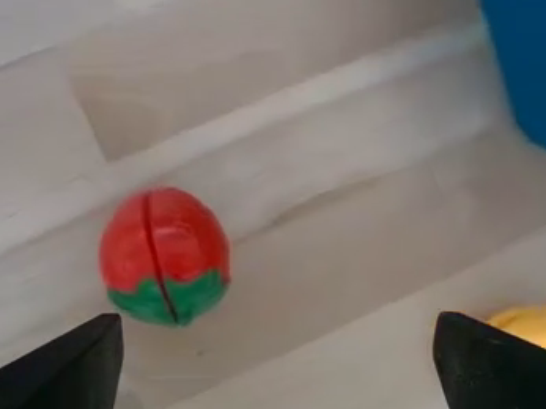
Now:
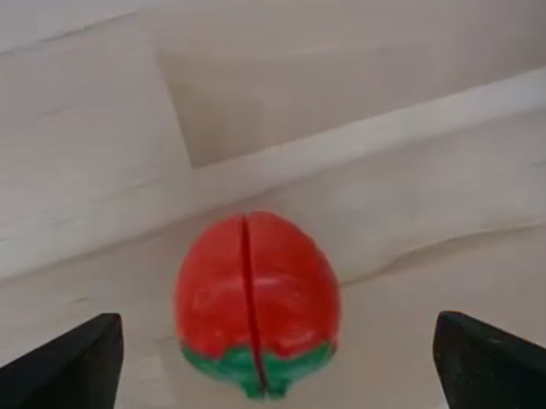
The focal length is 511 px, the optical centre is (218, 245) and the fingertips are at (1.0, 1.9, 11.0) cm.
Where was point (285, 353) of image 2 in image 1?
[182, 279]
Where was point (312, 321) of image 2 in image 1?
[202, 256]
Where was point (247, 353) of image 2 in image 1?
[156, 286]
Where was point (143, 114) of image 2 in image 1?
[64, 124]
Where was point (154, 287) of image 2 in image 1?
[88, 258]
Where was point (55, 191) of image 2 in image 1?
[1, 192]
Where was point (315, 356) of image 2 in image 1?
[208, 282]
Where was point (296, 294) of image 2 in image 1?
[188, 238]
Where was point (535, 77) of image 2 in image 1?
[365, 62]
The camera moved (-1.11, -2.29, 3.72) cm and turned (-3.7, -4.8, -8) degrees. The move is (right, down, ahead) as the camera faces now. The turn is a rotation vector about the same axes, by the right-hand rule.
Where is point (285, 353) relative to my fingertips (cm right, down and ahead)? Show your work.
Match in image 1: (182, 279)
Lens distortion: small
Corrected for the turn = (182, 279) rotated by (3.7, 4.8, 8) degrees = (223, 244)
Parallax in y = 244 − 353 = -109 px
Pixels from centre = 244 − 245 = -1 px
Depth = (focal length × move down − pixels from centre × move ahead) / parallax = (511 × (-2.29) − (-1) × 3.72) / (-109) = (-1170.19 − (-3.72)) / (-109) = -1166.47 / (-109) = 10.7 cm
Right of the camera = (x − centre x) × depth / focal length = (285 − 218) × 10.7 / 511 = 1.4 cm
Down from the camera = (y − centre y) × depth / focal length = (353 − 245) × 10.7 / 511 = 2.3 cm
From the fingertips = (right, down, depth) − fingertips = (1.4, 2.3, 10.7) − (1.0, 1.9, 11.0) = (0.4, 0.4, -0.3) cm
Would closing now pinch that exact spot? yes
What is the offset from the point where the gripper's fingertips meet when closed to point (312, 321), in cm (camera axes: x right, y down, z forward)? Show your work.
Match in image 1: (202, 256)
Lens distortion: small
Corrected for the turn = (202, 256) rotated by (3.7, 4.8, 8) degrees = (246, 224)
Parallax in y = 224 − 321 = -97 px
Pixels from centre = 224 − 245 = -21 px
Depth = (focal length × move down − pixels from centre × move ahead) / parallax = (511 × (-2.29) − (-21) × 3.72) / (-97) = (-1170.19 − (-78.12)) / (-97) = -1092.07 / (-97) = 11.3 cm
Right of the camera = (x − centre x) × depth / focal length = (312 − 218) × 11.3 / 511 = 2.1 cm
Down from the camera = (y − centre y) × depth / focal length = (321 − 245) × 11.3 / 511 = 1.7 cm
From the fingertips = (right, down, depth) − fingertips = (2.1, 1.7, 11.3) − (1.0, 1.9, 11.0) = (1.1, -0.2, 0.3) cm
Would closing now pinch that exact spot? yes
